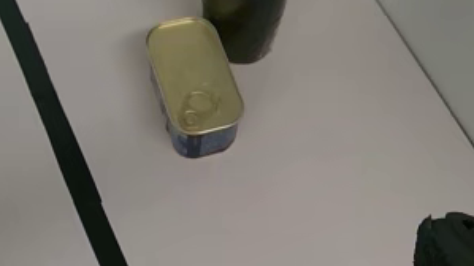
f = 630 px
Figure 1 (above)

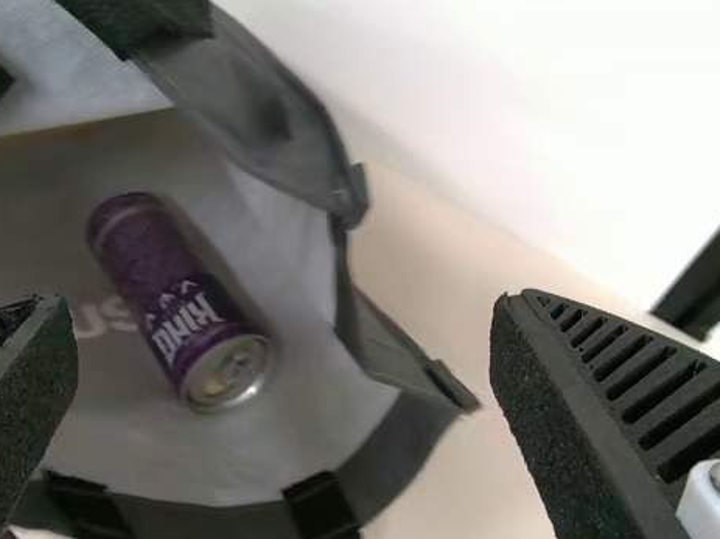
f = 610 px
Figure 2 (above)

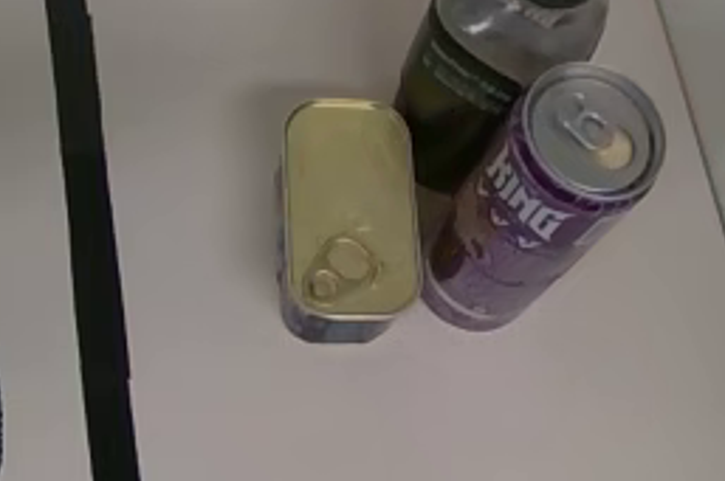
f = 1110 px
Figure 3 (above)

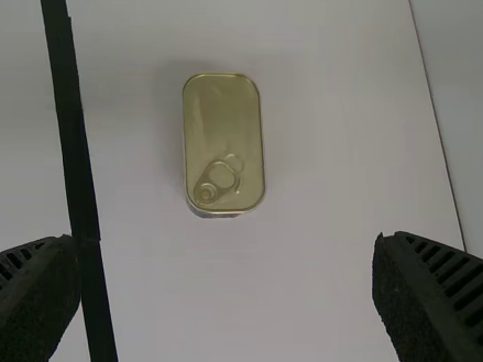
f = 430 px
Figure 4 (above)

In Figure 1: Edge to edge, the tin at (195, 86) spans 5.7 centimeters.
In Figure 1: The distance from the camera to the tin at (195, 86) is 46.5 centimeters.
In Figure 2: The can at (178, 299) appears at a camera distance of 33.2 centimeters.
